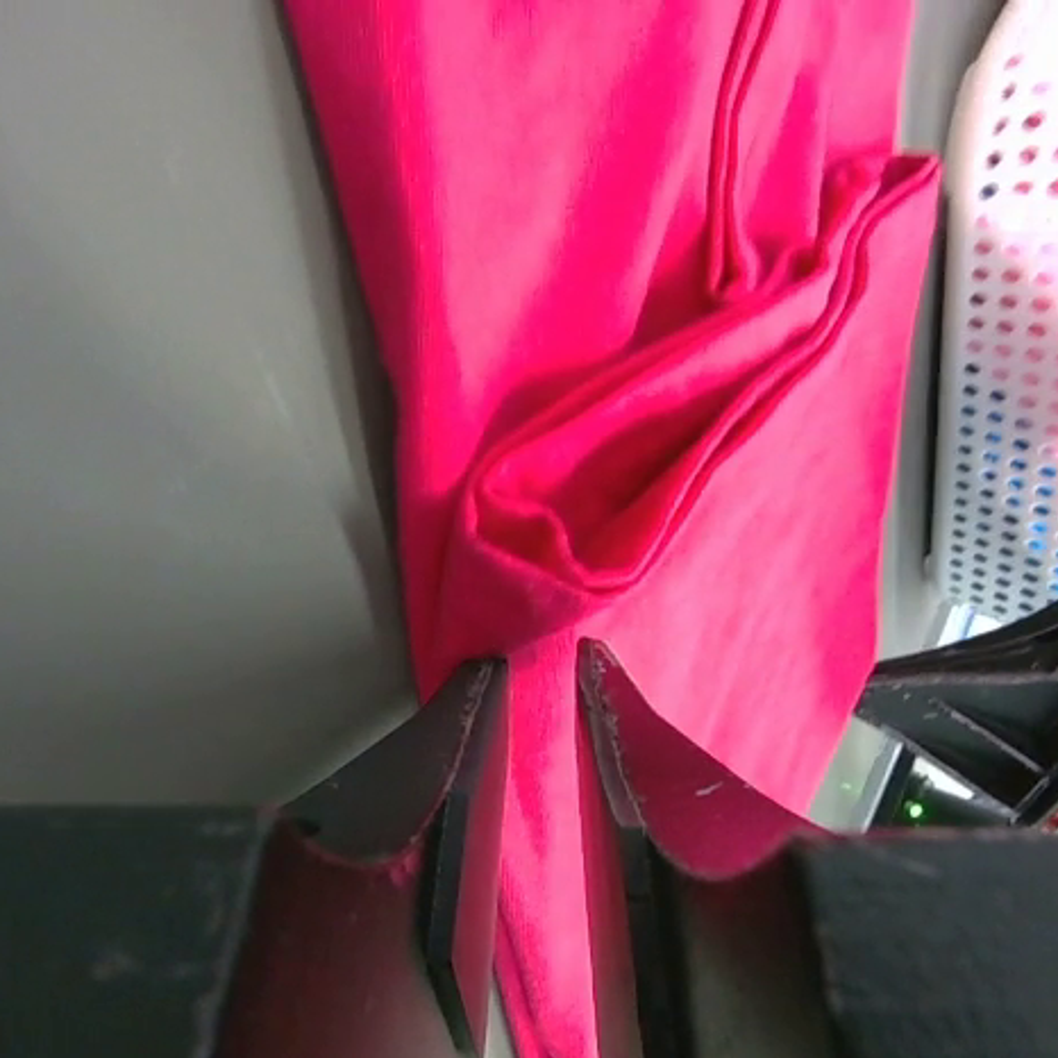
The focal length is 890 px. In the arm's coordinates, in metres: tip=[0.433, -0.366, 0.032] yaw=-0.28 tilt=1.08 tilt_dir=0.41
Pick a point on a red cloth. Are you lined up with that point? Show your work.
Red cloth: pixel (639, 221)
Going straight down, the gripper lands at: (537, 660)
Error right in the image ≈ 0.023 m
Error up in the image ≈ 0.070 m
Image right, in the arm's axes = (cos(yaw), sin(yaw)) = (cos(-0.28), sin(-0.28)) = (0.961, -0.276)
Image up, in the arm's axes = (-sin(yaw), cos(yaw)) = (0.276, 0.961)
Move = error right × image right + error up × image up = 0.023 × (0.961, -0.276) + 0.070 × (0.276, 0.961) = (0.041, 0.061) m
Target = tip + move = (0.433, -0.366) + (0.041, 0.061) = (0.474, -0.305) m
Length of the move = √(0.041² + 0.061²) = 0.073 m
Lined up (within 0.02 m)? 0.073 ≥ 0.02, so no
